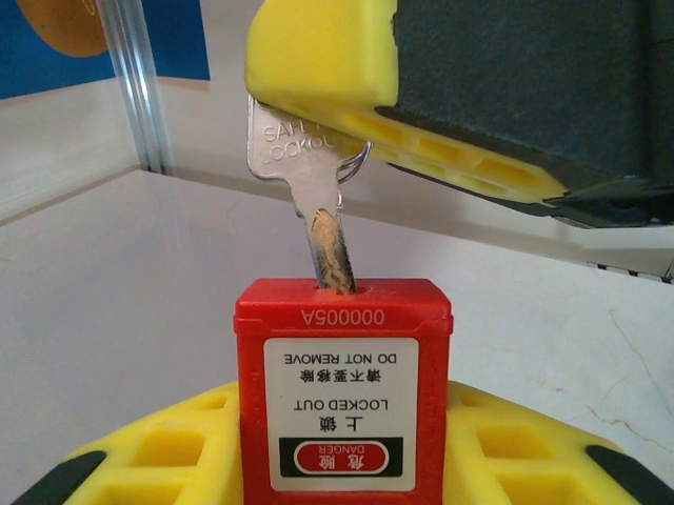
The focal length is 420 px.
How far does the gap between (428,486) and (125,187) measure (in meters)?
0.604

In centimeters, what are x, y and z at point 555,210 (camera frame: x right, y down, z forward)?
(4.3, -0.8, 8.2)

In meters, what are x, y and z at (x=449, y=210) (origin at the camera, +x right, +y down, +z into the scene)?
(0.143, -0.053, 0.531)

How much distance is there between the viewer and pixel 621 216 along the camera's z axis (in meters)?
0.074

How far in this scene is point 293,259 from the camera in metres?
0.424

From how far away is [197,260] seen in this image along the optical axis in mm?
422

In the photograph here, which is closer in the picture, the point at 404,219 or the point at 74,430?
the point at 74,430

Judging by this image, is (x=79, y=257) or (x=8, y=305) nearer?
(x=8, y=305)

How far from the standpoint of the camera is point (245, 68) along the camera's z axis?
79mm

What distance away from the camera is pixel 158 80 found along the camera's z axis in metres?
0.613

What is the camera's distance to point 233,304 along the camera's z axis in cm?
36.2

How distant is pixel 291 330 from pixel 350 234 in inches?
15.78

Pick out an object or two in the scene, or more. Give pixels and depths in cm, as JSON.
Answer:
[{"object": "red padlock", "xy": [342, 400], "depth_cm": 7.3}, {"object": "key", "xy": [316, 200], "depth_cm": 8.0}]

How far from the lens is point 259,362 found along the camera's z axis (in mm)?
72

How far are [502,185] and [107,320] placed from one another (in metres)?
0.355

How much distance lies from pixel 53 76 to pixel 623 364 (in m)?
0.681

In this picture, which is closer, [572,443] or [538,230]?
[572,443]

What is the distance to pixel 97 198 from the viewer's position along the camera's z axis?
54.3 cm
